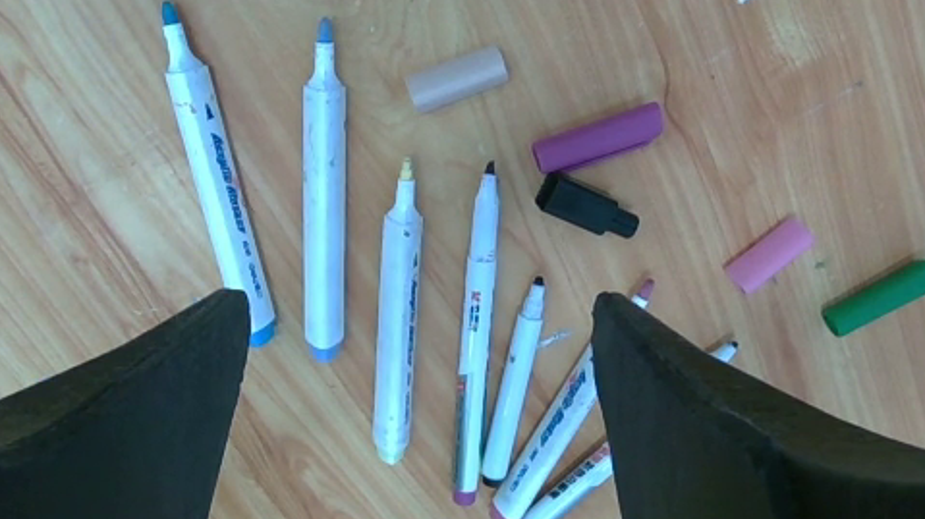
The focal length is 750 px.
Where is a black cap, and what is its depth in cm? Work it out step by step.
Pixel: (564, 199)
Endpoints: (541, 186), (634, 233)
Size in the image = sqrt((634 - 541)^2 + (233 - 186)^2) = 104 px
Actual size ≈ 3.6 cm
Depth = focal length * actual size / size in the image = 750 * 3.6 / 104 = 26.0 cm
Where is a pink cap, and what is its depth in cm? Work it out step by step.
Pixel: (788, 240)
Endpoints: (734, 283), (804, 228)
Size in the image = sqrt((804 - 734)^2 + (283 - 228)^2) = 89 px
Actual size ≈ 3.1 cm
Depth = focal length * actual size / size in the image = 750 * 3.1 / 89 = 26.1 cm
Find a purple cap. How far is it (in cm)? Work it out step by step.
Pixel: (599, 141)
Endpoints: (536, 161), (662, 119)
Size in the image = sqrt((662 - 536)^2 + (161 - 119)^2) = 133 px
Actual size ≈ 4.2 cm
Depth = focal length * actual size / size in the image = 750 * 4.2 / 133 = 23.7 cm
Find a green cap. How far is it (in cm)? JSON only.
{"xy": [916, 278], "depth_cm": 27.2}
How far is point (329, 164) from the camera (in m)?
0.232
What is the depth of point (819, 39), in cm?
24.7
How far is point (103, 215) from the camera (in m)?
0.239
